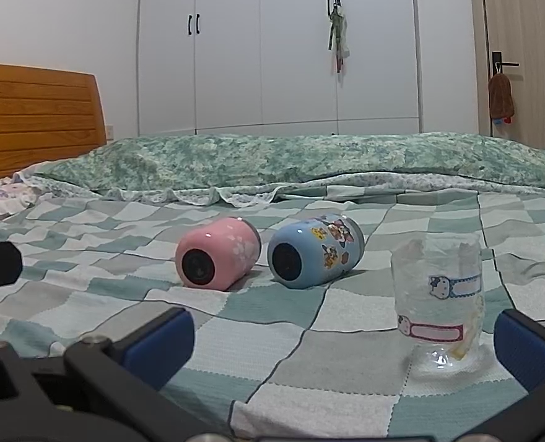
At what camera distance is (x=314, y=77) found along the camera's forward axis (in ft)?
7.739

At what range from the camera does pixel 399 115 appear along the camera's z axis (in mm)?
2245

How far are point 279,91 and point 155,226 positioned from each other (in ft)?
5.432

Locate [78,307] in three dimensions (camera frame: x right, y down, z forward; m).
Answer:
(-0.225, 0.099, 0.493)

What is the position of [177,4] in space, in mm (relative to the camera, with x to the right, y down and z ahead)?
(-621, -1304, 2560)

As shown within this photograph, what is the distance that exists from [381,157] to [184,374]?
94.8 centimetres

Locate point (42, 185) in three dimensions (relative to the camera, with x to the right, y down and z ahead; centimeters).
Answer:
(-79.3, -11.2, 143.6)

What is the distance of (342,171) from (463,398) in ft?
3.142

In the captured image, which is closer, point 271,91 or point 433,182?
point 433,182

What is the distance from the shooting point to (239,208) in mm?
1166

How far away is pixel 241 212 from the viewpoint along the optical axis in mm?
1091

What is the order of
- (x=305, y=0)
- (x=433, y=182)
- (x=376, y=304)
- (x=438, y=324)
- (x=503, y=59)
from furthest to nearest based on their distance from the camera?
(x=305, y=0) > (x=503, y=59) > (x=433, y=182) > (x=376, y=304) > (x=438, y=324)

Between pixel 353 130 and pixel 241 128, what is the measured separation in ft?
2.080

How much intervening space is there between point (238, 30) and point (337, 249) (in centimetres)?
222.6

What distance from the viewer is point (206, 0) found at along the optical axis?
2491 millimetres

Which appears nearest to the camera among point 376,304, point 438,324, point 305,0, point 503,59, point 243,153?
point 438,324

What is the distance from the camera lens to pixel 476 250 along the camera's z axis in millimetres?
306

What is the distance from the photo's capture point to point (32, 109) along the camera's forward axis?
6.143ft

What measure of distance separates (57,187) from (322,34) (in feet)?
5.155

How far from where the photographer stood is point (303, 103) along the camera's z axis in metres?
2.403

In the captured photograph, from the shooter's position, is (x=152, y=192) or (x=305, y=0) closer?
(x=152, y=192)

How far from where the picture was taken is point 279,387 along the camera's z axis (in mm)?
316
